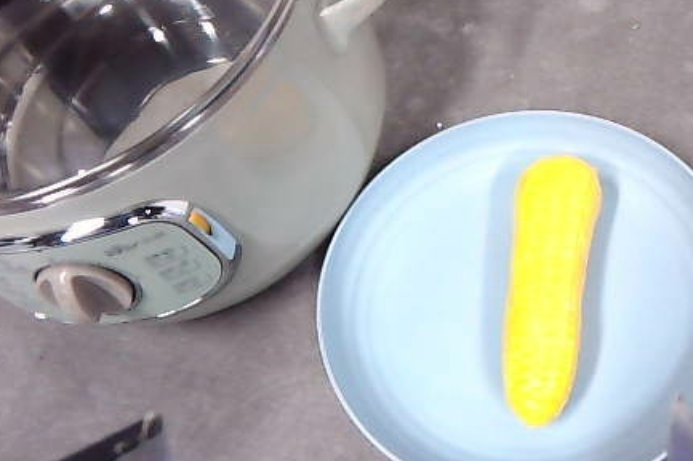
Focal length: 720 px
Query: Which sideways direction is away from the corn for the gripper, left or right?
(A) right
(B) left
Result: B
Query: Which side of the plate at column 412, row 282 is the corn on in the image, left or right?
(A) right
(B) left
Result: A
